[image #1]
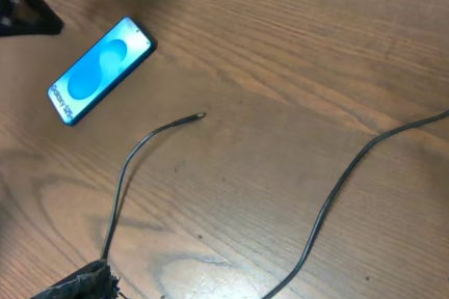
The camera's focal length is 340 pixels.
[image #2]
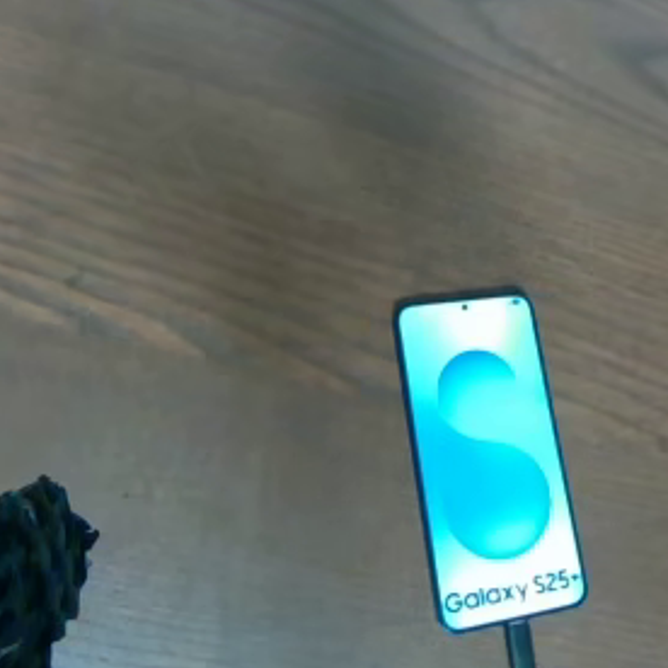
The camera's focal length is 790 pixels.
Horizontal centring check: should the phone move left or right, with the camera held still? left
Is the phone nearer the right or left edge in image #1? left
